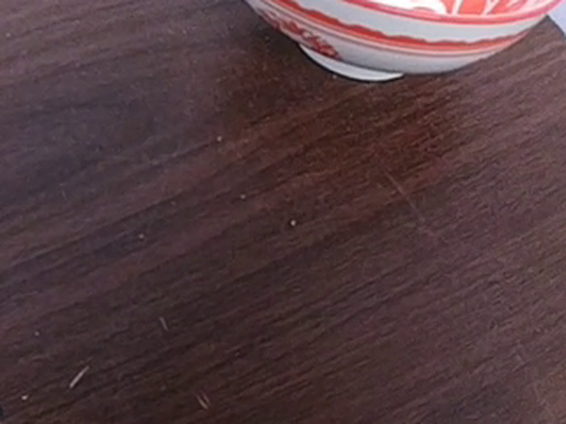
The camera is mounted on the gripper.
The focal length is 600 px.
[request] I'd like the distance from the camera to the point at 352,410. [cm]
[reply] around 14.5 centimetres
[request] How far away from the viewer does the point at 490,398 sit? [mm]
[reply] around 152 millimetres
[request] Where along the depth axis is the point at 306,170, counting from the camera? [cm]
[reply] around 18.0 centimetres
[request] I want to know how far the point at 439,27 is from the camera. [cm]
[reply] around 13.8 centimetres
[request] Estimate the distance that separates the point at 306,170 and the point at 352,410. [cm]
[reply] around 7.2 centimetres
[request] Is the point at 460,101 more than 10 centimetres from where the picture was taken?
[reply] yes
